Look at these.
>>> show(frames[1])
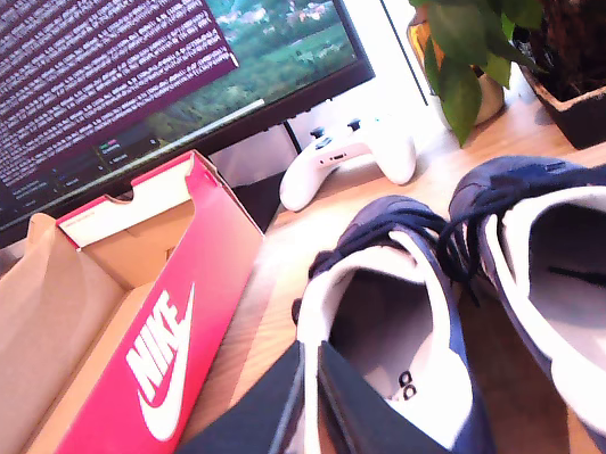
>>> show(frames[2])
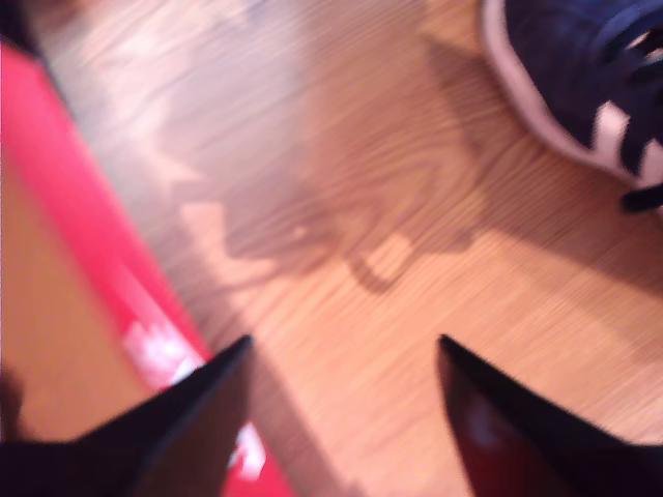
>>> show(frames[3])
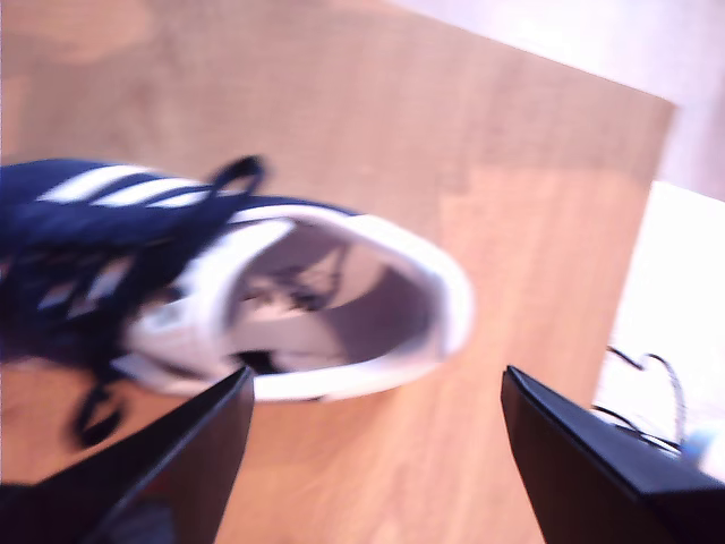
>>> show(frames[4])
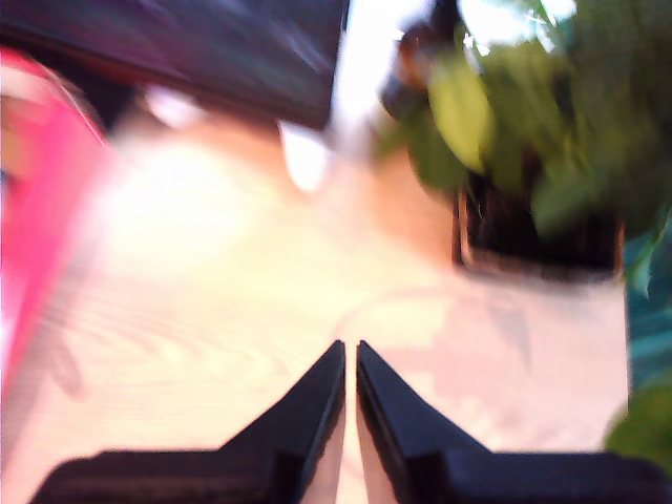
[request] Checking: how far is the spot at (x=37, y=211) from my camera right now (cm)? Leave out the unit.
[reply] 31.8
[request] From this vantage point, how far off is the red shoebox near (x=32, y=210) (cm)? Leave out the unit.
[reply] 31.3
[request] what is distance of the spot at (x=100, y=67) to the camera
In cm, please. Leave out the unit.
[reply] 29.3
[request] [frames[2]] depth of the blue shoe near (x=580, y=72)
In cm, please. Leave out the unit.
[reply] 22.3
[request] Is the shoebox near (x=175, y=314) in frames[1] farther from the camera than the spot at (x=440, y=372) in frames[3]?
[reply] yes
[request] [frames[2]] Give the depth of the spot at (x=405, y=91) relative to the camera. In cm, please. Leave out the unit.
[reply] 27.3
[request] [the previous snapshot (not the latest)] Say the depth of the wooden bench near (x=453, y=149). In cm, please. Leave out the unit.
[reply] 29.0
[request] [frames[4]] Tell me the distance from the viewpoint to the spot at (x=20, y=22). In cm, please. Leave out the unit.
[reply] 27.7
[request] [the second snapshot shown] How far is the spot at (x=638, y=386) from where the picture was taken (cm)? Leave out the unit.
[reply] 27.4
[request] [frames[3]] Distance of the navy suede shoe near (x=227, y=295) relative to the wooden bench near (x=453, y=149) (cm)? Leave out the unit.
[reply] 16.2
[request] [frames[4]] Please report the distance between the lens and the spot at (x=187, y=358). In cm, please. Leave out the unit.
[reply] 34.8
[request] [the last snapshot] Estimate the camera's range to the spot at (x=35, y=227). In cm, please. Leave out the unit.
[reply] 32.0
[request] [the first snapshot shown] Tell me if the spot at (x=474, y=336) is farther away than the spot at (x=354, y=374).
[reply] yes
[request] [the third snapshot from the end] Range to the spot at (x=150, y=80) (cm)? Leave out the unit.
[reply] 26.5
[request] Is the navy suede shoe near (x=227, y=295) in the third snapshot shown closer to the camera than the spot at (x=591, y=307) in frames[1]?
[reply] yes
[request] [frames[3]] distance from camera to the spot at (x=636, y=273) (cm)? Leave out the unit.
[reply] 29.1
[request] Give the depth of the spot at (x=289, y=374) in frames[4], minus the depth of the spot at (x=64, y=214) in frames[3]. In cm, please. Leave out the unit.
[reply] 16.1
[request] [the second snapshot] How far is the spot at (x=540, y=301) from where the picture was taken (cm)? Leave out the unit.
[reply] 27.2
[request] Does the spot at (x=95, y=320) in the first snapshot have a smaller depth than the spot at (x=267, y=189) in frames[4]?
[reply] no
